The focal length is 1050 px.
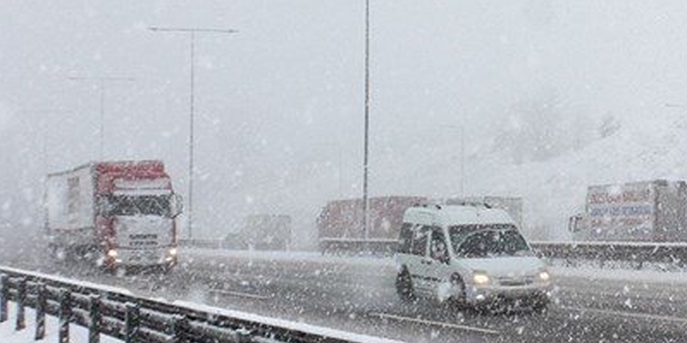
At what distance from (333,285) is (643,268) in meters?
11.3

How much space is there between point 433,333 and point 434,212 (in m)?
5.49

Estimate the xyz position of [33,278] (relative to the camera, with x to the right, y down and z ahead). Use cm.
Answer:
(-529, 182, 1804)

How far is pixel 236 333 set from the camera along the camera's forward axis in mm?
9290

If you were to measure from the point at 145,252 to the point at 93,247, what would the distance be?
7.06 feet

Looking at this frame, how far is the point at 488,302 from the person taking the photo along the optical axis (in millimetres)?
18287

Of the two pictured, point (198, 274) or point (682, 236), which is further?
point (682, 236)

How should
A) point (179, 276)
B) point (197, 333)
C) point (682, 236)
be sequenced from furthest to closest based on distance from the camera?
point (682, 236), point (179, 276), point (197, 333)

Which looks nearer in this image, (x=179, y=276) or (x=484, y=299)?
(x=484, y=299)

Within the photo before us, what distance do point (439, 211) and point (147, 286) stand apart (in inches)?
411

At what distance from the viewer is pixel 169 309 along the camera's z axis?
11.4 m

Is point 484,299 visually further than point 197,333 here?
Yes

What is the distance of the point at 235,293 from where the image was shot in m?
25.1

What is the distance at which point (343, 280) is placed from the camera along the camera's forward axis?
30.0 metres

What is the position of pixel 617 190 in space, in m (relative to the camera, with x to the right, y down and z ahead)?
(12.08, 0.84, 46.00)

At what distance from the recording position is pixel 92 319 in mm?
13517

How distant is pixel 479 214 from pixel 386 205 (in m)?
39.3

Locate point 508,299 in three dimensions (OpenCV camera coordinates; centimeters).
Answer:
(289, 223, 1826)

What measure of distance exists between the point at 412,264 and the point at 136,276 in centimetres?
1511

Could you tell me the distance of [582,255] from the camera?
35500 mm

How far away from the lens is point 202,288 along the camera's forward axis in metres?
27.2

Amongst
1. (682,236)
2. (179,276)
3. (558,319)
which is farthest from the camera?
(682,236)

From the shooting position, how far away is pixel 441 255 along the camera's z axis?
19960mm
